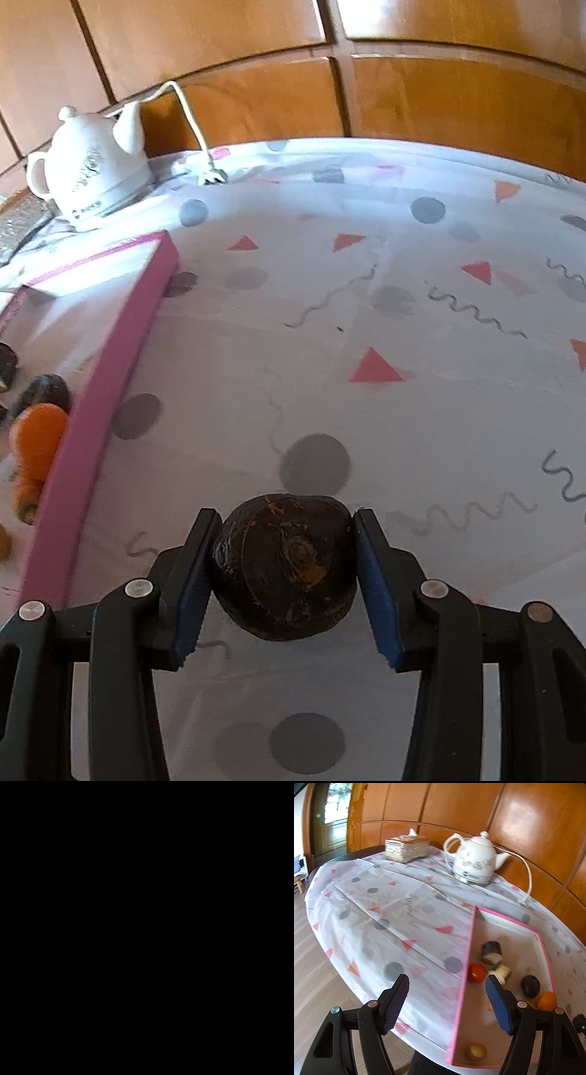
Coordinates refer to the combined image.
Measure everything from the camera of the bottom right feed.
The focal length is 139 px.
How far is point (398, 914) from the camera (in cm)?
26.5
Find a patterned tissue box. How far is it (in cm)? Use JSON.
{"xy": [407, 848], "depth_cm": 42.1}
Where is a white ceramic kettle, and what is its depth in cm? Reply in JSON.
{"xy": [474, 857], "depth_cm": 37.5}
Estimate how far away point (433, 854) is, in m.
0.564
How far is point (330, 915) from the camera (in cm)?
22.3
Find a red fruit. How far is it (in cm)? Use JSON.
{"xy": [477, 972], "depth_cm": 19.1}
